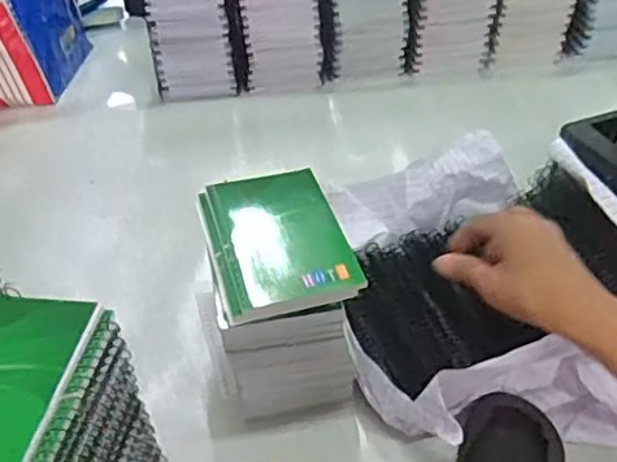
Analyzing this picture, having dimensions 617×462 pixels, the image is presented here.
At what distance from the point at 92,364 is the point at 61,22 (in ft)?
2.004

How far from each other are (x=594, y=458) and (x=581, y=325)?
101mm

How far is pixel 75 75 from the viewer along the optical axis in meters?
0.911

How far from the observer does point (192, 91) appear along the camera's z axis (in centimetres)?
86.7

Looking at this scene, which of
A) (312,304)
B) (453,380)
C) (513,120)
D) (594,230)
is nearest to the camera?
(312,304)

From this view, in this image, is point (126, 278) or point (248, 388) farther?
point (126, 278)

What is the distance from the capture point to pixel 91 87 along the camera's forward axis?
893mm

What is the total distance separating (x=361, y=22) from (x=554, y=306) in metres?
0.494

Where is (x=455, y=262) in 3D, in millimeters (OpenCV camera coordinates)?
(106, 23, 540)

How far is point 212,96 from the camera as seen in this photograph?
87.3cm

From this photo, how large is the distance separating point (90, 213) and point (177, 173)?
0.101 metres

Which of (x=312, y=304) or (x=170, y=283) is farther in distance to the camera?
(x=170, y=283)

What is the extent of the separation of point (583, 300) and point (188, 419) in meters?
0.283

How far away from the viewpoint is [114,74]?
2.985 feet

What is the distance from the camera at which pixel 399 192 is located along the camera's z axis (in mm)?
654

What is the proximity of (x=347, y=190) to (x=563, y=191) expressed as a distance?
7.31 inches

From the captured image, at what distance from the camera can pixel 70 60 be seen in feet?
2.969

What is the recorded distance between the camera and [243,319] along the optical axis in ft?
1.504

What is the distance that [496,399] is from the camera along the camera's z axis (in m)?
0.504

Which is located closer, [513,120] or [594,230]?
[594,230]

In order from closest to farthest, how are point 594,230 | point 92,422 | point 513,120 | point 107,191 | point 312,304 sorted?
point 92,422 < point 312,304 < point 594,230 < point 107,191 < point 513,120

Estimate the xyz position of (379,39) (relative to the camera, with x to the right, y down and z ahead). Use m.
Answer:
(0.083, -0.223, 0.867)

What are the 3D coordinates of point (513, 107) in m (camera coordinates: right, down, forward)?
(0.232, -0.140, 0.848)
